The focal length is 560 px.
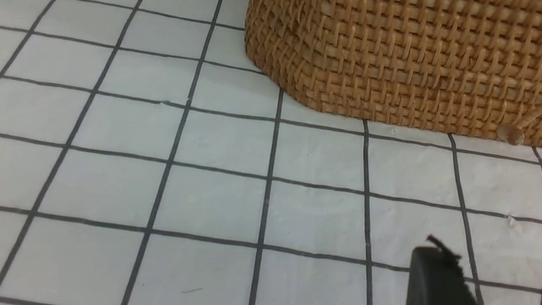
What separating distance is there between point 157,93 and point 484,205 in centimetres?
17.8

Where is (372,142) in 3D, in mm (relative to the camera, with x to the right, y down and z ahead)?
(55, -6, 300)

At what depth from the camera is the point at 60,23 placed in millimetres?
333

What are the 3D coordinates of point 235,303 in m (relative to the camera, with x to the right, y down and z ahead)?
(-0.014, 0.060, 0.224)

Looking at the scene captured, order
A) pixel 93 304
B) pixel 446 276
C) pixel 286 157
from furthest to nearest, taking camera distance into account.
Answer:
pixel 286 157, pixel 93 304, pixel 446 276

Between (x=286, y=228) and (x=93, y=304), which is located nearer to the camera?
(x=93, y=304)

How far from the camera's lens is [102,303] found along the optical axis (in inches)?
8.54

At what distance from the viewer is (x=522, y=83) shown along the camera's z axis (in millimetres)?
280

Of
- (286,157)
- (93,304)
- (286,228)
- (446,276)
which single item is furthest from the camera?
(286,157)

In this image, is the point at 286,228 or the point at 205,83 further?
the point at 205,83

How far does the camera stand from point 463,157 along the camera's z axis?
30.1 centimetres

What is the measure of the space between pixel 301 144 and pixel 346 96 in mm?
36

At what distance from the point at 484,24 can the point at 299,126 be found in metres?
0.103

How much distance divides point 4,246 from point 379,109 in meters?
0.190

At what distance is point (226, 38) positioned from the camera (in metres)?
0.346

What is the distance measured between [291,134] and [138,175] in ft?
0.267

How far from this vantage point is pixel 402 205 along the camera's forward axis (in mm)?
271

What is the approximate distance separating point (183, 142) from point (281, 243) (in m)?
0.074

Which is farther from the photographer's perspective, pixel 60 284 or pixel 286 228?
pixel 286 228

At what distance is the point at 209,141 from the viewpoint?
0.283 m

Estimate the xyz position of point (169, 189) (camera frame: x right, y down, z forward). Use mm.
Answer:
(-47, 17, 259)

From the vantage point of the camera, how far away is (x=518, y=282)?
25.0 centimetres

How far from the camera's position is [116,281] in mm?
224
